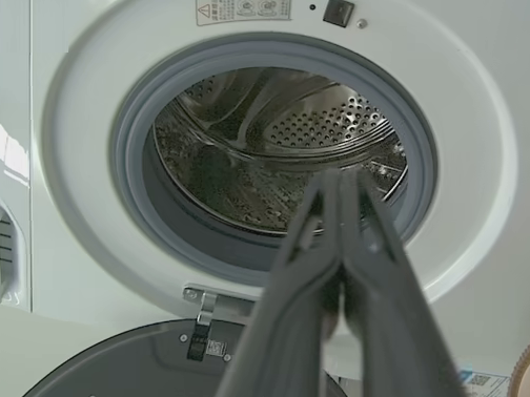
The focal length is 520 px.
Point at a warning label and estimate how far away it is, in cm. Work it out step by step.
Position in the image: (246, 5)
Opposite edges: (196, 10), (290, 3)
Apparent span = √((290 - 196)² + (10 - 3)²) = 94 px
Actual span ≈ 8.0 cm
Distance from the camera = focal length · actual span / apparent span = 520 · 8.0 / 94 = 44.3 cm
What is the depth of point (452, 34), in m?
0.43
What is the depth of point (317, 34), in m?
0.45
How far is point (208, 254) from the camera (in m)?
0.63
